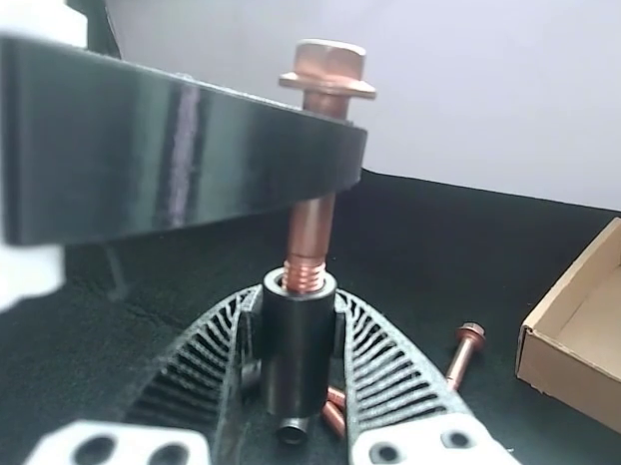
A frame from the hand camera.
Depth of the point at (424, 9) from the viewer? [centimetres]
43.2 cm.

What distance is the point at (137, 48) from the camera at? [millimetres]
691 mm.

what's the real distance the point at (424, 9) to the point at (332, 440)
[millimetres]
389 mm.

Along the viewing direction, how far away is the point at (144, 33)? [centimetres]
66.6 cm.

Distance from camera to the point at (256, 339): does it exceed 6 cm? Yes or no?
Yes.

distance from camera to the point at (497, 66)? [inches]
16.6 in.

